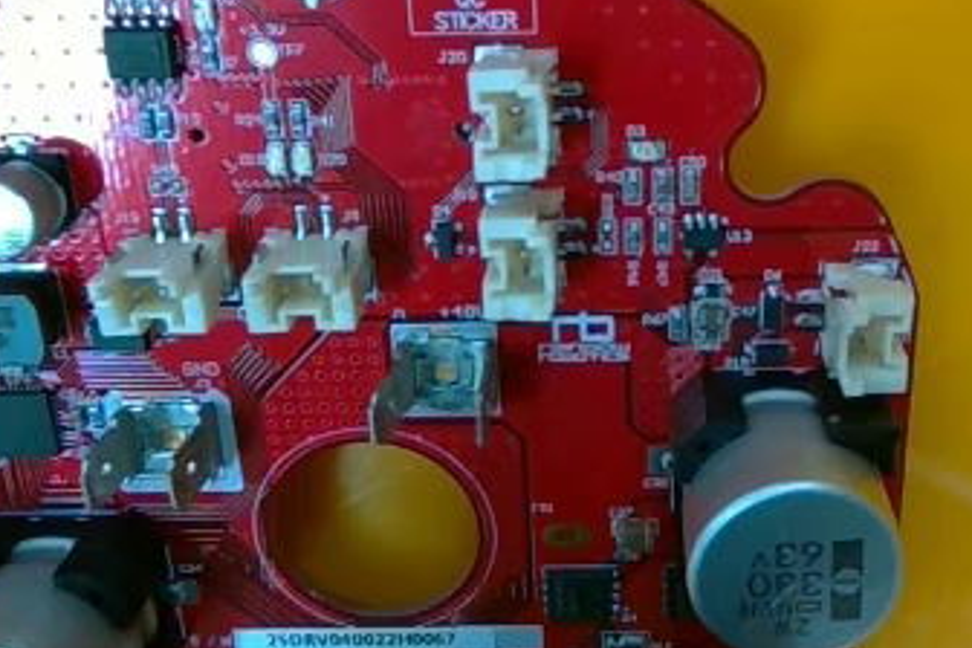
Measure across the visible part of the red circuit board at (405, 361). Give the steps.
Real span ≈ 6.3 cm
Edges: (47, 361), (817, 361)
Span in the image = 817 − 47 = 770 px
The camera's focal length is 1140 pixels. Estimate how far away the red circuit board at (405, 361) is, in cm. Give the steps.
Depth = focal length × real span / span in the image = 1140 × 6.3 / 770 = 9.3 cm
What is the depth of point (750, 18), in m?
0.10
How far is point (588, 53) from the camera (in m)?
0.09
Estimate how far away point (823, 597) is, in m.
0.09
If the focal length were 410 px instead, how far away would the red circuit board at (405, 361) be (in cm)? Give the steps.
Depth = focal length × real span / span in the image = 410 × 6.3 / 770 = 3.4 cm
